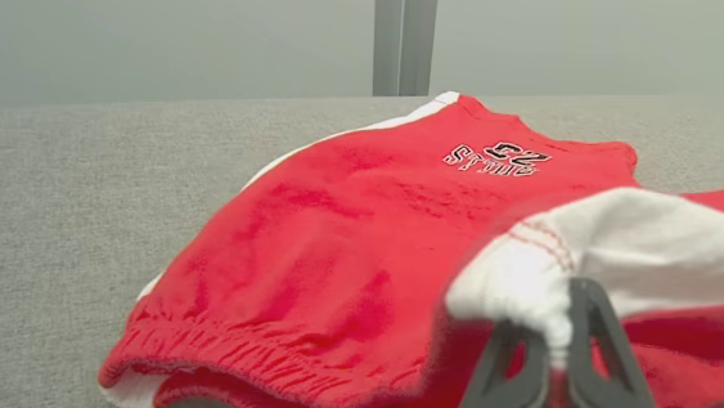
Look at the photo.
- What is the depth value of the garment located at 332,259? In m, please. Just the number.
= 0.266
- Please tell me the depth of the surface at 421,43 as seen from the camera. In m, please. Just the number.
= 0.807
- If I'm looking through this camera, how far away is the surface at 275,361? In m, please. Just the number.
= 0.212
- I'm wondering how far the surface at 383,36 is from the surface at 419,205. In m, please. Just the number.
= 0.508
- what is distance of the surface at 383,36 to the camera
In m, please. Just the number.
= 0.790
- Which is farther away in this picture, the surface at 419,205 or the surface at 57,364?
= surface at 419,205
